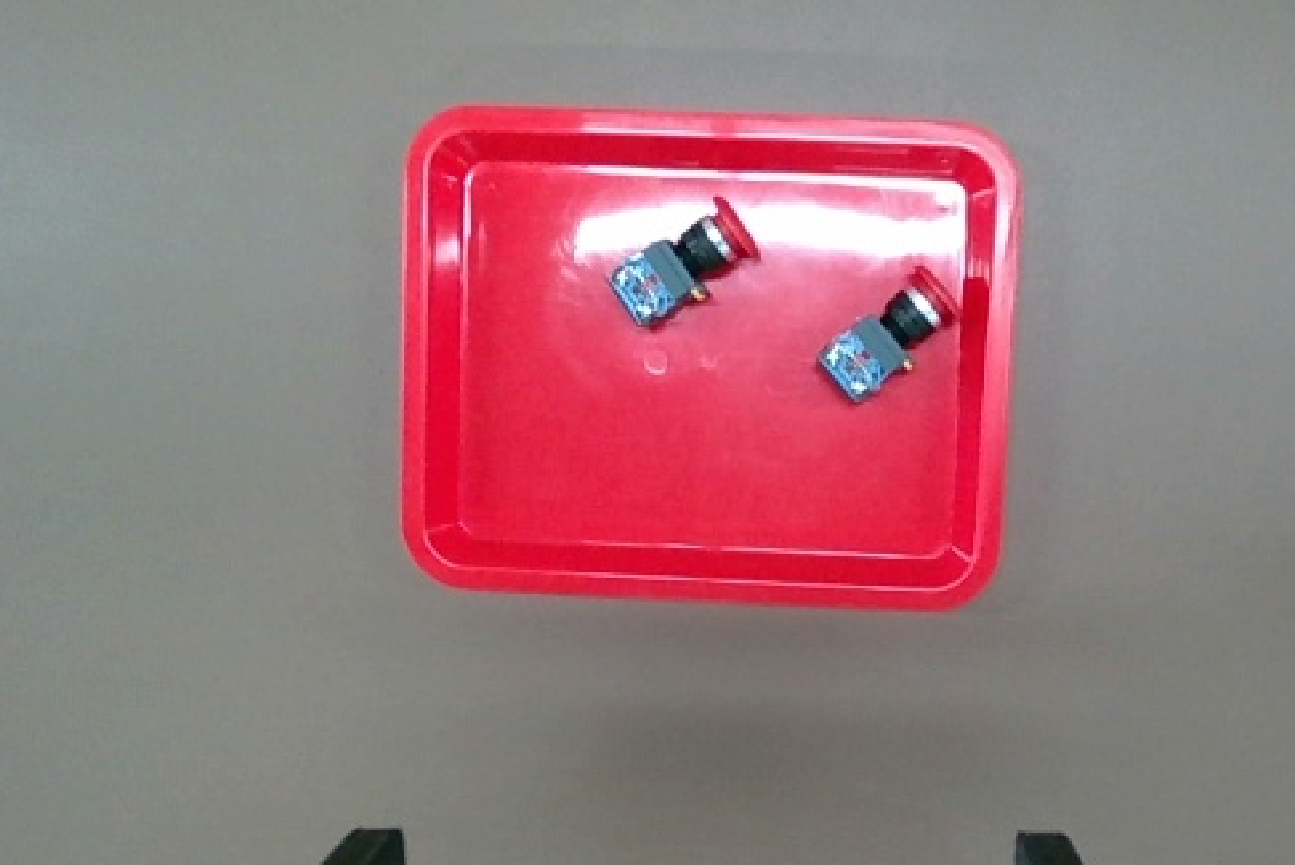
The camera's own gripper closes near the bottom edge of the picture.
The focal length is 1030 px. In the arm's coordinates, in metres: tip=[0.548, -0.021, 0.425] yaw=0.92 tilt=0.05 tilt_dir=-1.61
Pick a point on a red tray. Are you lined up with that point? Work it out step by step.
Red tray: at (719, 480)
Going straight down, the gripper lands at: (791, 486)
Error right in the image ≈ -0.041 m
Error up in the image ≈ 0.004 m
Image right, in the arm's axes = (cos(yaw), sin(yaw)) = (cos(0.92), sin(0.92)) = (0.606, 0.796)
Image up, in the arm's axes = (-sin(yaw), cos(yaw)) = (-0.796, 0.606)
Move = error right · image right + error up · image up = -0.041 · (0.606, 0.796) + 0.004 · (-0.796, 0.606) = (-0.028, -0.030) m
New position = tip + move = (0.548, -0.021) + (-0.028, -0.030) = (0.520, -0.051) m
Length of the move = √((-0.028)² + (-0.030)²) = 0.041 m
Lined up (within 0.02 m)? 0.041 ≥ 0.02, so no
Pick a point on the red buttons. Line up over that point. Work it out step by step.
Red buttons: at (679, 264)
Going straight down, the gripper lands at: (791, 486)
Error right in the image ≈ -0.056 m
Error up in the image ≈ 0.125 m
Image right, in the arm's axes = (cos(yaw), sin(yaw)) = (cos(0.92), sin(0.92)) = (0.606, 0.796)
Image up, in the arm's axes = (-sin(yaw), cos(yaw)) = (-0.796, 0.606)
Move = error right · image right + error up · image up = -0.056 · (0.606, 0.796) + 0.125 · (-0.796, 0.606) = (-0.133, 0.031) m
New position = tip + move = (0.548, -0.021) + (-0.133, 0.031) = (0.415, 0.010) m
Length of the move = √((-0.133)² + 0.031²) = 0.137 m
Already lined up (within 0.02 m)? 0.137 ≥ 0.02, so no
